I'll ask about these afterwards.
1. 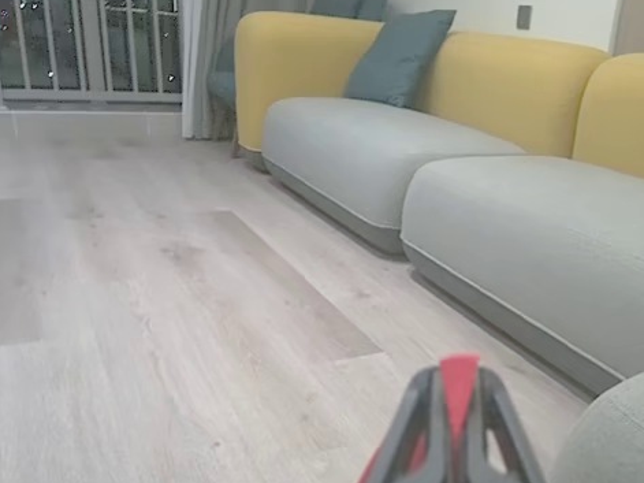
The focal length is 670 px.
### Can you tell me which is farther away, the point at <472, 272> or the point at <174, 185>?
When the point at <472, 272> and the point at <174, 185> are compared by camera distance, the farther is the point at <174, 185>.

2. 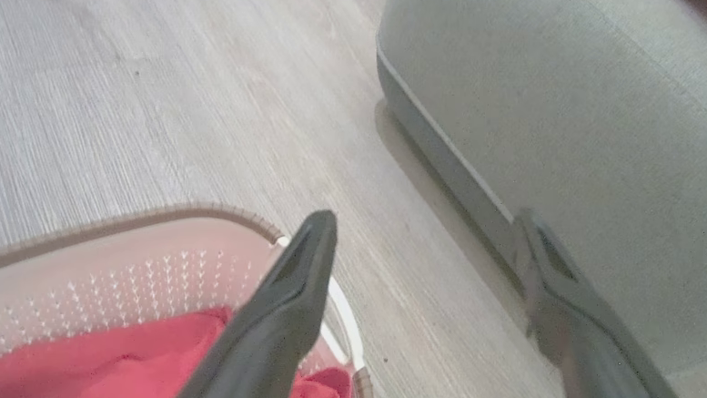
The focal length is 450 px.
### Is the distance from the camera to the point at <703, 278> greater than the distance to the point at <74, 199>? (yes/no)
no

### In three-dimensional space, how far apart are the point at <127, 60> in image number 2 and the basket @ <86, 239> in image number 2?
The 3D distance between the point at <127, 60> in image number 2 and the basket @ <86, 239> in image number 2 comes to 0.39 meters.

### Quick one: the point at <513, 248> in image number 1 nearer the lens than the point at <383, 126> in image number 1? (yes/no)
yes

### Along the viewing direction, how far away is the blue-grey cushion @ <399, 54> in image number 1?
The blue-grey cushion @ <399, 54> in image number 1 has a depth from the camera of 2.99 meters.

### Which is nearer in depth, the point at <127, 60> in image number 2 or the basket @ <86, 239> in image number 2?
Of the point at <127, 60> in image number 2 and the basket @ <86, 239> in image number 2, the lower depth value goes to the basket @ <86, 239> in image number 2.

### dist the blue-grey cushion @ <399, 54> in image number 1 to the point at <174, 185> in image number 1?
The vector from the blue-grey cushion @ <399, 54> in image number 1 to the point at <174, 185> in image number 1 has a length of 1.11 meters.

